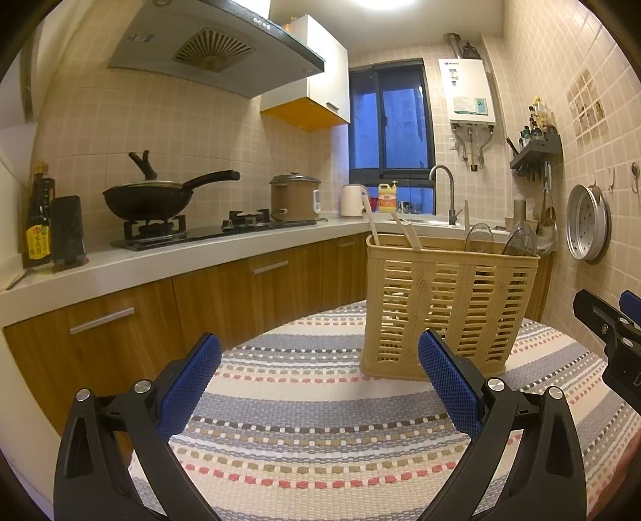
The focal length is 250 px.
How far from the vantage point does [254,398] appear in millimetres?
216

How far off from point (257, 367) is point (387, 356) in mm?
148

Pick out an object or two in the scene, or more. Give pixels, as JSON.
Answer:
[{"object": "blown-out ceiling light", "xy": [386, 3]}, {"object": "dark window", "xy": [390, 120]}]

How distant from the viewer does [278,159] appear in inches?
58.17

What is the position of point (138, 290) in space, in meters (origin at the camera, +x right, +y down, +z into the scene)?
(-0.341, 0.047, 0.365)

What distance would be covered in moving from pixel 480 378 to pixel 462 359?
0.039 ft

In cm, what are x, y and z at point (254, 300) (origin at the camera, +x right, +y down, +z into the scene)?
(-18.2, 9.6, 65.2)

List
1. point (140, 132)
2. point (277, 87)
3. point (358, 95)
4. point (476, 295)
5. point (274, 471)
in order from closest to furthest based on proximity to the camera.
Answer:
point (274, 471) < point (476, 295) < point (140, 132) < point (277, 87) < point (358, 95)

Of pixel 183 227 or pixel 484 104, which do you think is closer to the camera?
pixel 183 227

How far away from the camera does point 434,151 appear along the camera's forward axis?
5.015ft

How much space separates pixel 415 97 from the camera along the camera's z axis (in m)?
1.531

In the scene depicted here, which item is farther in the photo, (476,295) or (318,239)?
(318,239)

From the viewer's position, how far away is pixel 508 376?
0.689ft

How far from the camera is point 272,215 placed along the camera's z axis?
1.244 meters

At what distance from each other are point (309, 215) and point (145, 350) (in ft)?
3.280

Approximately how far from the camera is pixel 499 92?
1.025 metres

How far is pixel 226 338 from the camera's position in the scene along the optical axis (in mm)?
574

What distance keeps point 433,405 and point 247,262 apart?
0.535 m
